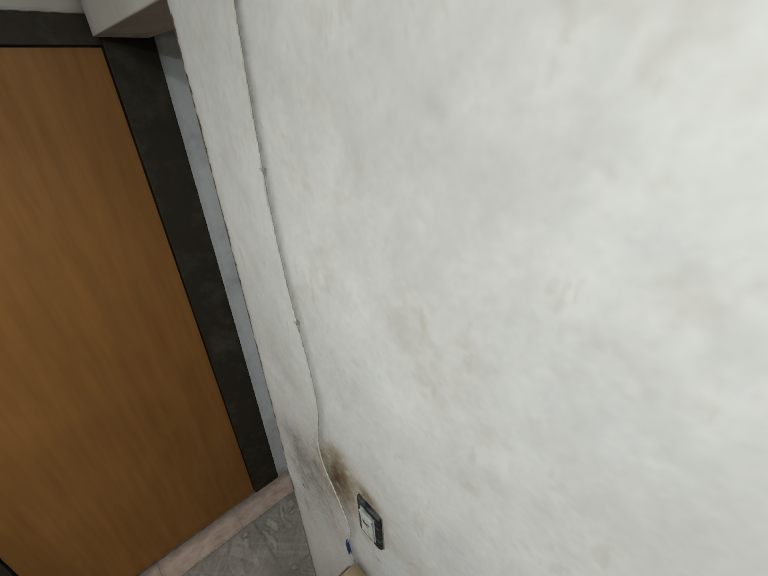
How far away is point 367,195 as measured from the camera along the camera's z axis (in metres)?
0.386

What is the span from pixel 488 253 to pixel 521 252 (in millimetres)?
29

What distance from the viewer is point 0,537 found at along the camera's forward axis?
50.61 inches

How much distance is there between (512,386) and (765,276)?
7.44 inches

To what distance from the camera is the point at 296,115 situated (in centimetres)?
43.0

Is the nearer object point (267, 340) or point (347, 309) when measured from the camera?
point (347, 309)

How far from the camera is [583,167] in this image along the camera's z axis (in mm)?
225

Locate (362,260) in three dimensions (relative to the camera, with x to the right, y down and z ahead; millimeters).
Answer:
(-25, -32, 436)

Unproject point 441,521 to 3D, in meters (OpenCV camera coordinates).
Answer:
(0.079, 0.321, 0.521)

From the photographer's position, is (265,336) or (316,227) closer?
(316,227)

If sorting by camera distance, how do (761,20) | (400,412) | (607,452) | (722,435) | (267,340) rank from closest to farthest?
(761,20) → (722,435) → (607,452) → (400,412) → (267,340)

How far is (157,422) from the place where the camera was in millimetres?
1524

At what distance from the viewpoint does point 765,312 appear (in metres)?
0.187

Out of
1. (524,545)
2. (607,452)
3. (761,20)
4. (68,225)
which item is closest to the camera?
(761,20)

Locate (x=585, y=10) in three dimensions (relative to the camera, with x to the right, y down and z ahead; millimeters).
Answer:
(105, -144, 197)

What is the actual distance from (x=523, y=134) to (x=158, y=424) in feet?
5.756

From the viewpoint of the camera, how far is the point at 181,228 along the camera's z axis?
132.7 centimetres

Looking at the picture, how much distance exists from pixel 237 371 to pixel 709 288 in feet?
5.713

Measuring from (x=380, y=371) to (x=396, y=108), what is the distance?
31.7 cm

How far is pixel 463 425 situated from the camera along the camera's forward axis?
405 millimetres

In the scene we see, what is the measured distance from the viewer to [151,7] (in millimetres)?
660

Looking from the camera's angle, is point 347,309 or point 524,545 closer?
point 524,545

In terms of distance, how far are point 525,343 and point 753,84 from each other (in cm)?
19.8
